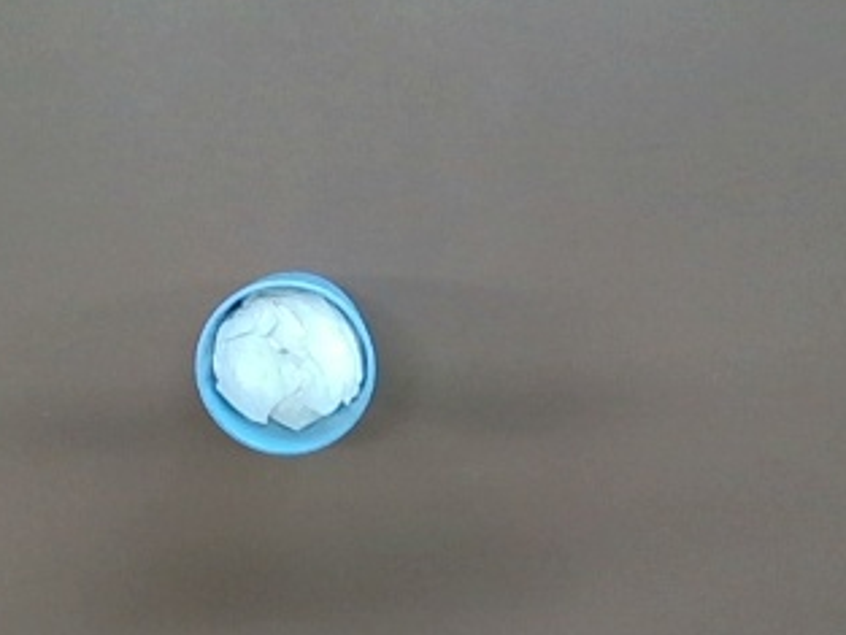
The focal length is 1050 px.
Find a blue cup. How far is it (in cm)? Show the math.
Location: (266, 439)
Opposite edges: (205, 406), (367, 325)
Apparent size = √((367 − 205)² + (406 − 325)²) = 181 px
Physical size ≈ 8.3 cm
Distance = focal length × physical size / apparent size = 1050 × 8.3 / 181 = 48.1 cm
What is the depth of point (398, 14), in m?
0.512
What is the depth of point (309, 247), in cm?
54.6
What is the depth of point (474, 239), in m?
0.545
